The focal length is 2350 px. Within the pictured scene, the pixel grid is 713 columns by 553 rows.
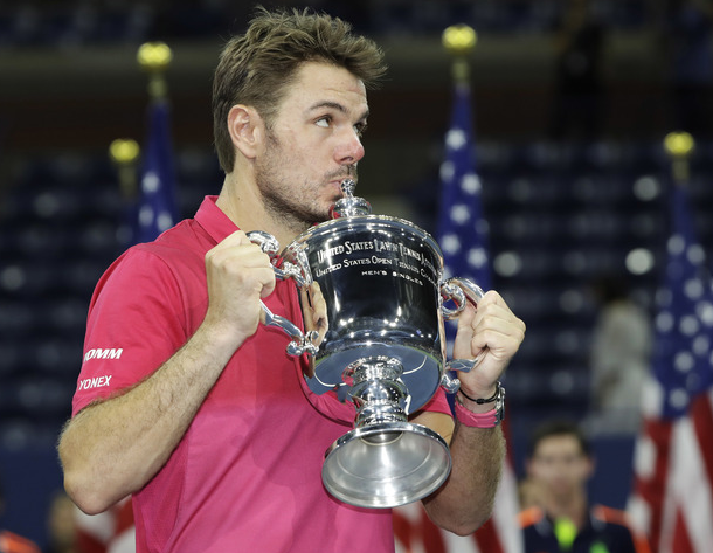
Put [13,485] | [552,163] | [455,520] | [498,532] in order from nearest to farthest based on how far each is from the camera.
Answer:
[455,520] < [498,532] < [13,485] < [552,163]

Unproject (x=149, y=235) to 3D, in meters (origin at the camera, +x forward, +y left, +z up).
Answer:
(11.35, 1.00, 0.20)

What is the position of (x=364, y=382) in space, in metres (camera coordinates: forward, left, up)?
(4.03, -0.01, -0.18)

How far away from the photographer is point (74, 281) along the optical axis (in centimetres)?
1991

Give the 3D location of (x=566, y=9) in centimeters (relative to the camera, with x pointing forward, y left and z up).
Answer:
(2484, -222, 282)

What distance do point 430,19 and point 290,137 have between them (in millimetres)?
20759

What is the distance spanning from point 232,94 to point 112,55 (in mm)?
19520

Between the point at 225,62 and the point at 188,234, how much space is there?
38cm

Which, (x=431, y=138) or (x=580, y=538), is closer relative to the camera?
(x=580, y=538)

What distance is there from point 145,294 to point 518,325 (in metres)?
0.72

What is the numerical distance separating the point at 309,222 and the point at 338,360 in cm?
80

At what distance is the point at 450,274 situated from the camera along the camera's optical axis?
11.2 metres

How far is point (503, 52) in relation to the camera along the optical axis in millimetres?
24478

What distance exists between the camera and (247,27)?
16.7 ft

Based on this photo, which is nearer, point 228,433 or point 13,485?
point 228,433

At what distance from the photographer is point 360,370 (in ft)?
13.3

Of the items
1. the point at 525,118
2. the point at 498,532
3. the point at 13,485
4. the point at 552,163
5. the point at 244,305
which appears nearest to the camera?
the point at 244,305

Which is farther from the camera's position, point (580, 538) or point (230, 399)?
point (580, 538)

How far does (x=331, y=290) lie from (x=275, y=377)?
43 centimetres

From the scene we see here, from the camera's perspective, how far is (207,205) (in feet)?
16.1

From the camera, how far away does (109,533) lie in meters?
11.9

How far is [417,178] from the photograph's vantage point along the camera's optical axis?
22.5m

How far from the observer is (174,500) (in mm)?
4259
